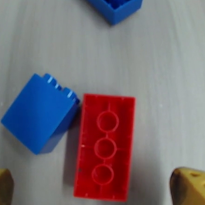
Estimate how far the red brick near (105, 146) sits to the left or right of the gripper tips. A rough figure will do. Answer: 9 millimeters to the right.
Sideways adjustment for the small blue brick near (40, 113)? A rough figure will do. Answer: 29 millimeters to the left.
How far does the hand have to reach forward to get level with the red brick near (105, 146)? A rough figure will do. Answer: 25 millimeters.
